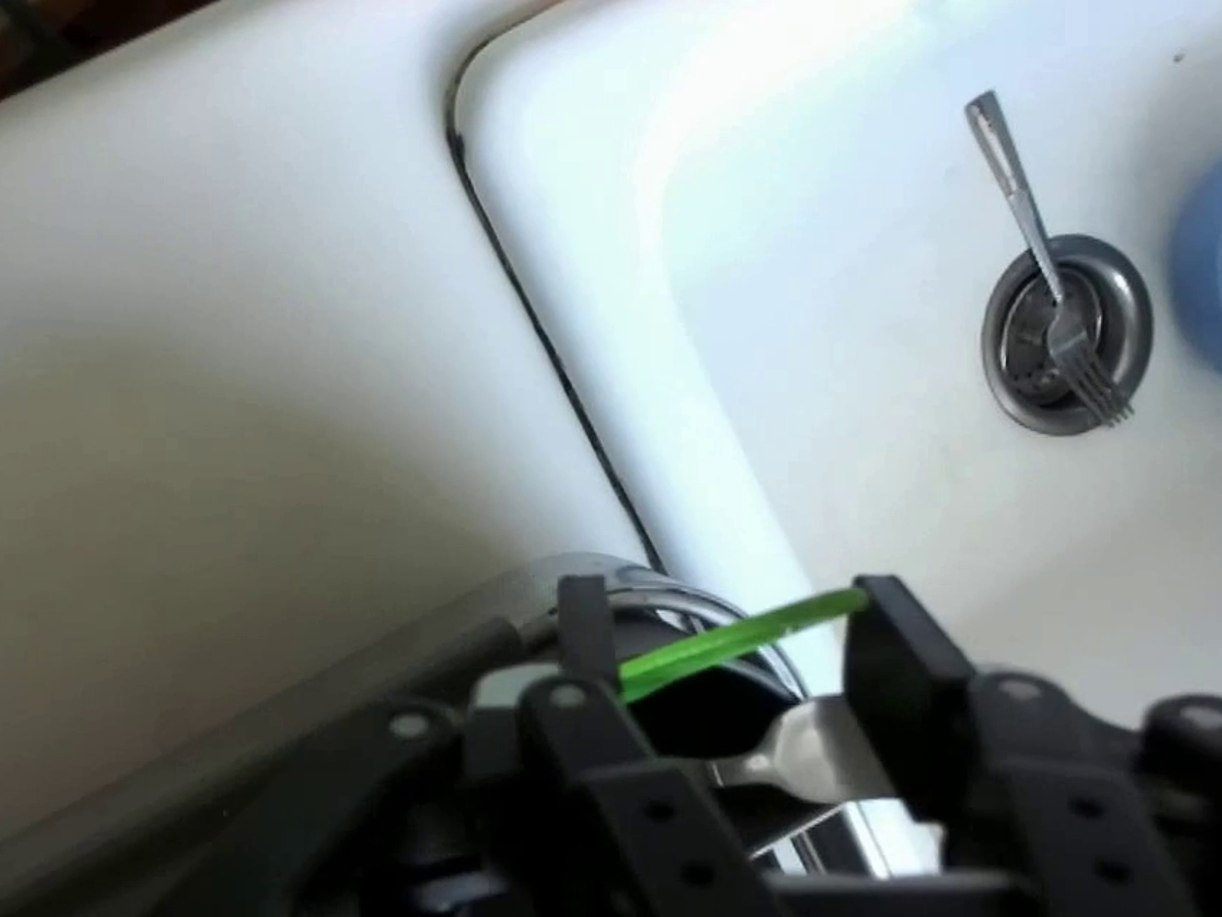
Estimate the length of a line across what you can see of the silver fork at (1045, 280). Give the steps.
True size ≈ 20.4 cm
Endpoints: (969, 104), (1109, 425)
Apparent size = √((1109 - 969)² + (425 - 104)²) = 350 px
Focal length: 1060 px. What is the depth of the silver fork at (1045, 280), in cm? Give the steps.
Depth = focal length · true size / apparent size = 1060 · 20.4 / 350 = 61.8 cm
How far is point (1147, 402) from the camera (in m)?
0.623
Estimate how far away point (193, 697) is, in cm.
33.9
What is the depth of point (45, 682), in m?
0.329
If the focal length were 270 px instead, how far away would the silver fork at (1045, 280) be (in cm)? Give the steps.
Depth = focal length · true size / apparent size = 270 · 20.4 / 350 = 15.7 cm
